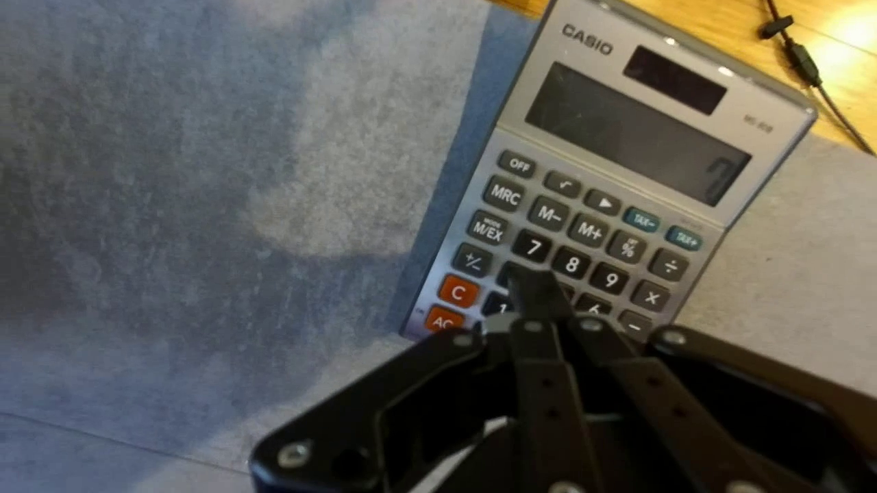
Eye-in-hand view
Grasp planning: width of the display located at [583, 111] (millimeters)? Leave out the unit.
22
